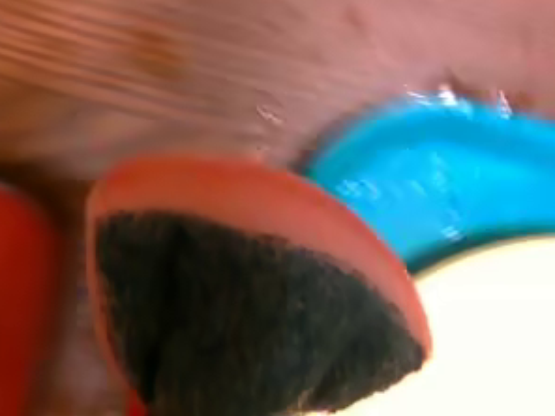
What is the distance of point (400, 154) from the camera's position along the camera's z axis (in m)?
0.222

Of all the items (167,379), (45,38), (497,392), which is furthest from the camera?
(497,392)

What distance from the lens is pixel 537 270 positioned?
232 millimetres

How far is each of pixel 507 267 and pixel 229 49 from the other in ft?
0.415

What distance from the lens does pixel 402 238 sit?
228 mm

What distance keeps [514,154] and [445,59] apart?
41mm

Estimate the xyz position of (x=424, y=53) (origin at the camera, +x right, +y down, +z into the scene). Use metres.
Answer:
(0.051, -0.055, 0.226)

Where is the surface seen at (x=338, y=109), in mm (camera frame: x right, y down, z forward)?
(21, -35, 225)

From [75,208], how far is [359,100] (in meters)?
0.111

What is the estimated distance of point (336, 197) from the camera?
0.222 m

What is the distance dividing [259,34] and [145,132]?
54 mm

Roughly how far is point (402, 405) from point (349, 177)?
86 mm

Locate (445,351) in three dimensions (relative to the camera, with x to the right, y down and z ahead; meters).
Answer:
(0.060, 0.052, 0.231)

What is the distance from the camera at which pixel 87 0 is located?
21.4cm

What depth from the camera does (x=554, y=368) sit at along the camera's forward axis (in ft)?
0.774

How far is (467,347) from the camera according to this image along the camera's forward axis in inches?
9.14

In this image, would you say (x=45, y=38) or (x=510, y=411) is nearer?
(x=45, y=38)

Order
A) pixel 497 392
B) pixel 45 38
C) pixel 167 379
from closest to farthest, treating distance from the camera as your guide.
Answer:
pixel 167 379 < pixel 45 38 < pixel 497 392

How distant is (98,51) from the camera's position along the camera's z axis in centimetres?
21.6

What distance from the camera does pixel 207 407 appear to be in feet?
0.252

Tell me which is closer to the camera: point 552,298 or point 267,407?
point 267,407

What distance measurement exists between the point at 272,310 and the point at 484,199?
0.535 feet

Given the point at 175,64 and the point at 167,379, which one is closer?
the point at 167,379
